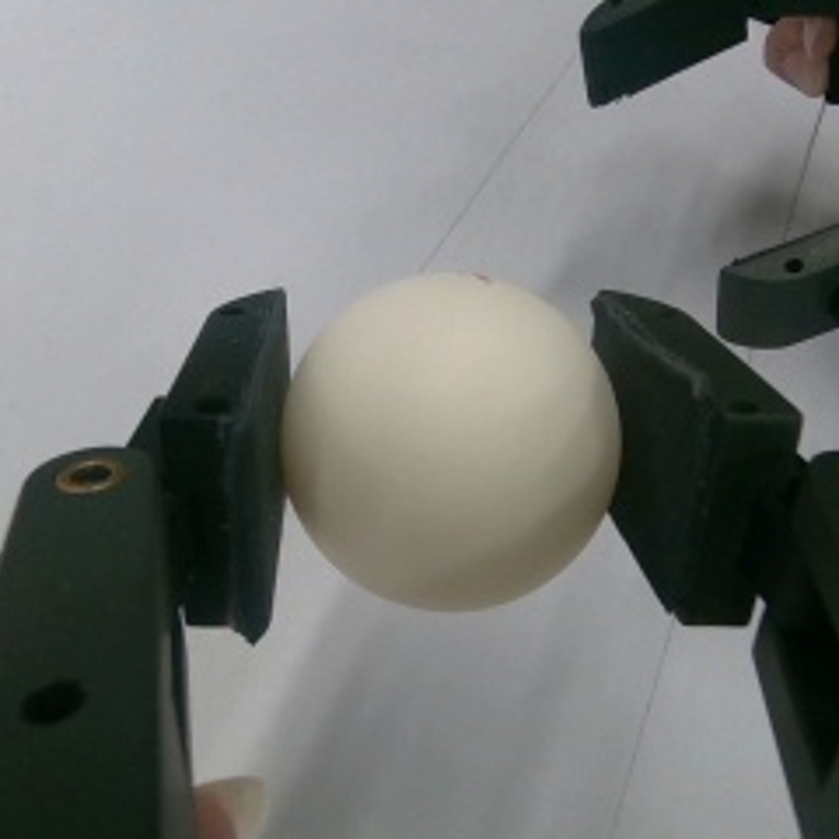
A gripper closing on the white ping-pong ball at (449, 410) needs an opening of about 3 centimetres.
